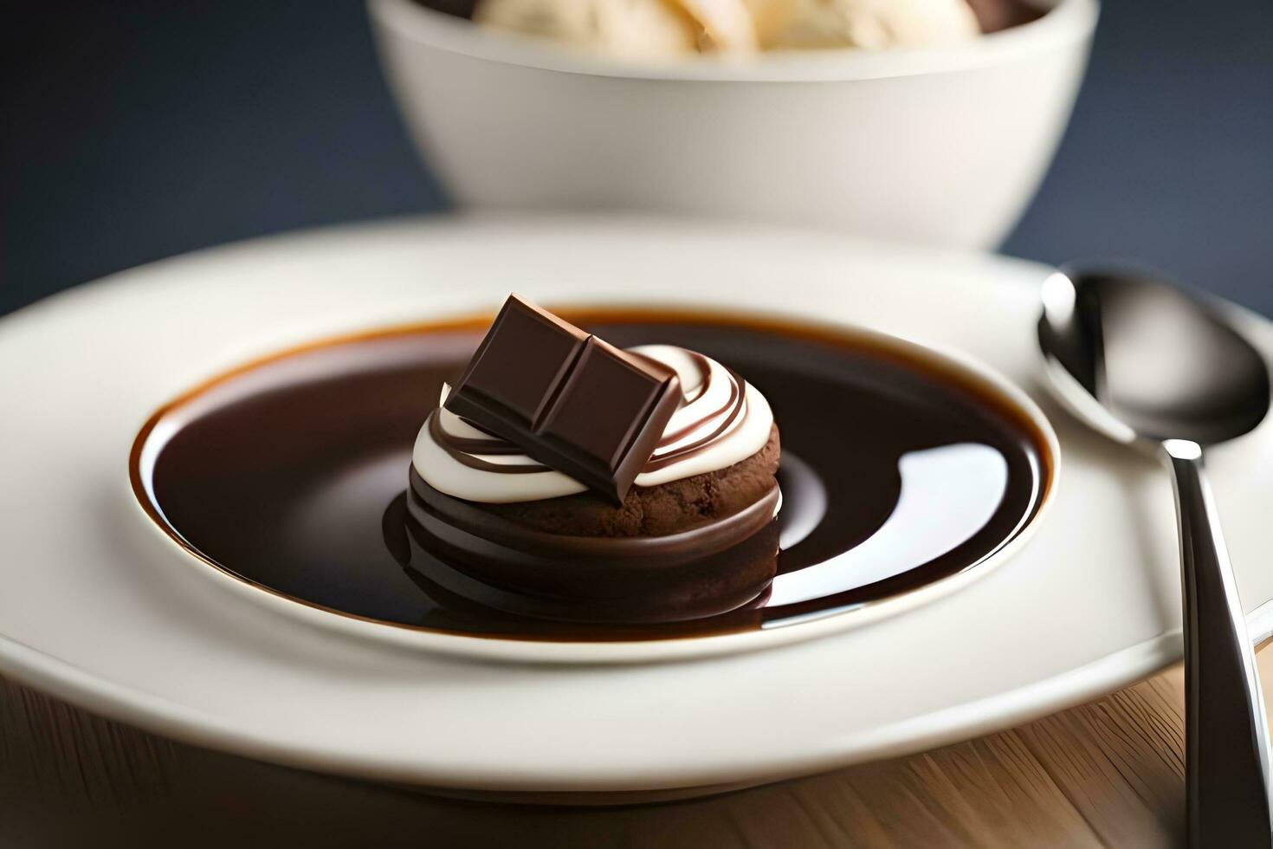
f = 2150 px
The chocolate bar piece: how long? No need to be exact. Don't use digits.
Answer:
Three centimetres
Tell me how far into the scene the white and brown cream swirl seen at (679, 452) sits, measured from the camera. No need to be exact. Don't use digits.
Answer:
Thirty-seven centimetres
How wide is the chocolate dessert from the gripper's point of view? No need to be exact. Don't use digits.
Answer:
Six centimetres
Which is the longer object end to end, the white and brown cream swirl seen at (679, 452) or the glossy chocolate sauce?
Answer:
The glossy chocolate sauce
How far does the chocolate cookie base seen at (601, 561) extend at its longest? No need to be exact. Don't use digits.
Answer:
Six centimetres
